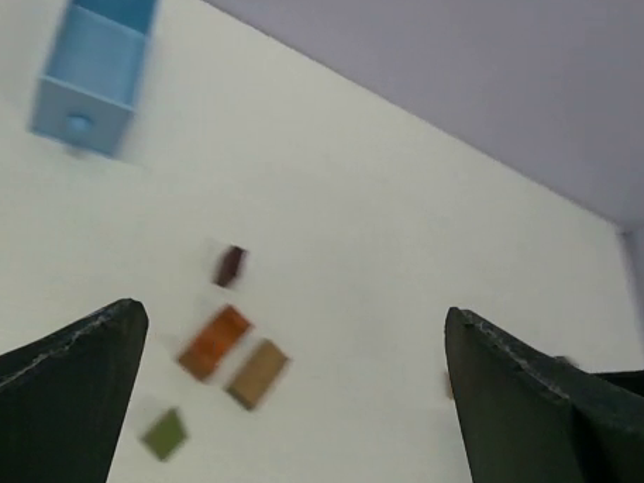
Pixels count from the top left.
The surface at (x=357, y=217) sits 64 cm from the camera.
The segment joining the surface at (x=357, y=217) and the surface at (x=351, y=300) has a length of 11 cm.
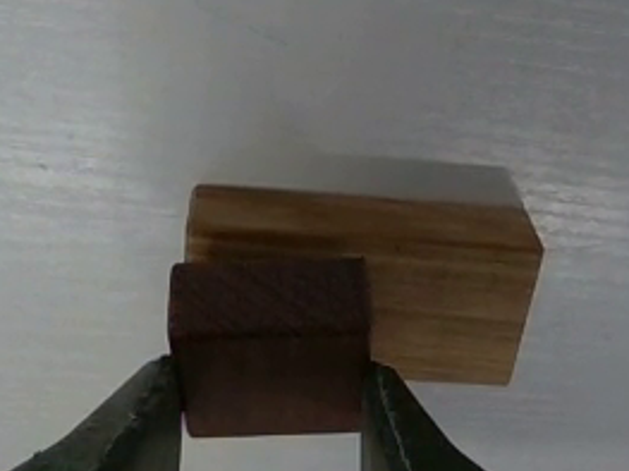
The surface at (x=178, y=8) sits 15 cm from the camera.
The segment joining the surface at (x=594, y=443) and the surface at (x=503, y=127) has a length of 8 cm.
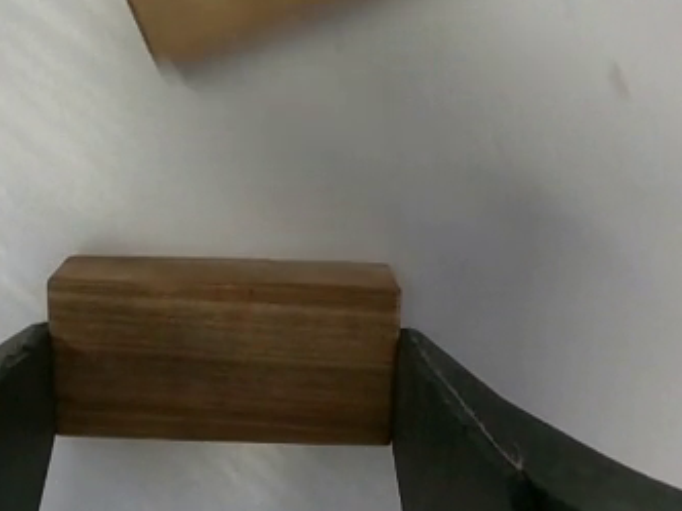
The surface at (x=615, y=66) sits 15 cm from the camera.
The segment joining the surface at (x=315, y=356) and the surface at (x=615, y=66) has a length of 7 cm.
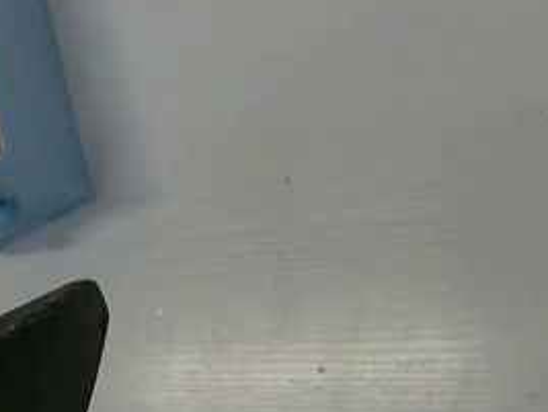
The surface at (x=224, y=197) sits 42 cm from the camera.
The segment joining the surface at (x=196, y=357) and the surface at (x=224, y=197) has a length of 8 cm.
